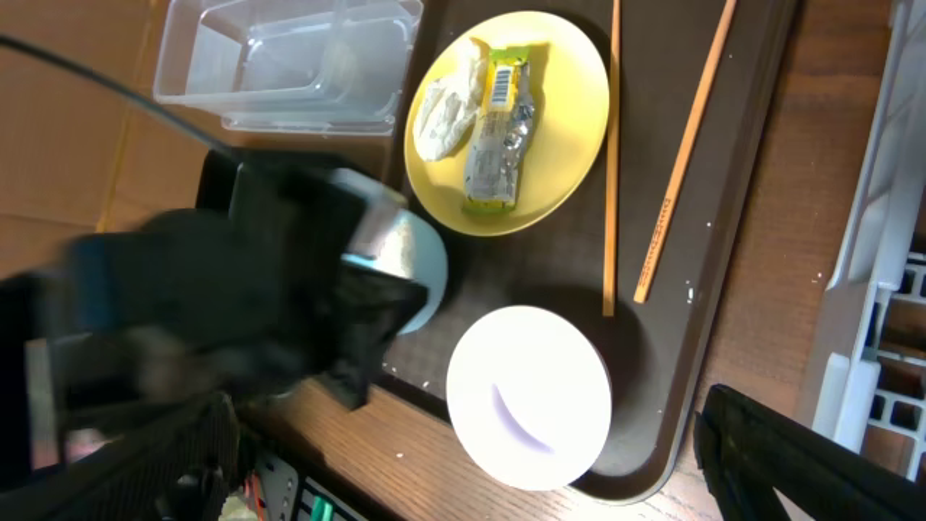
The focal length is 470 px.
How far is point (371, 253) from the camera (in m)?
0.26
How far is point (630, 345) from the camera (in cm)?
32.0
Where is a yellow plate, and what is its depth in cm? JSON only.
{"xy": [567, 78], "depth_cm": 35.8}
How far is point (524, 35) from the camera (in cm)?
37.8
